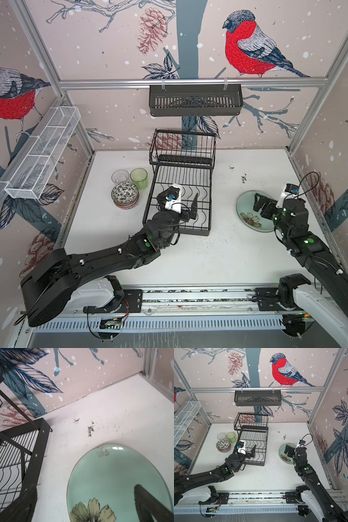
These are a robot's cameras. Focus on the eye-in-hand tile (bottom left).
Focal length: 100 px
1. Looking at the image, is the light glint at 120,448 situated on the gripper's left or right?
Right, no doubt.
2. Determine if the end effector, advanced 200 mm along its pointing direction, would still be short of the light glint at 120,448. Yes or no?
No.
